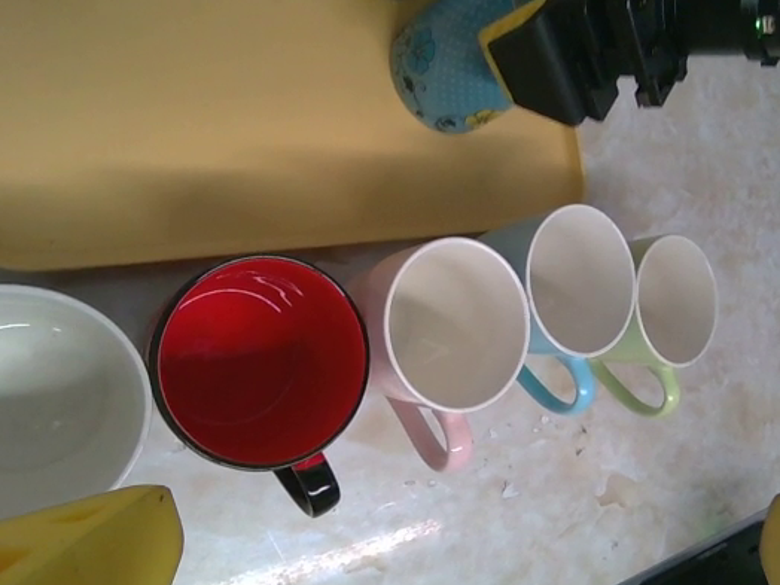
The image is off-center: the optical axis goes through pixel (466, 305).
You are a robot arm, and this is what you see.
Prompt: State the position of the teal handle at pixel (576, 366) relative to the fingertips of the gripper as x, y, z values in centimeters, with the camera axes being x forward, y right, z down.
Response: 23.1, 6.0, 0.0

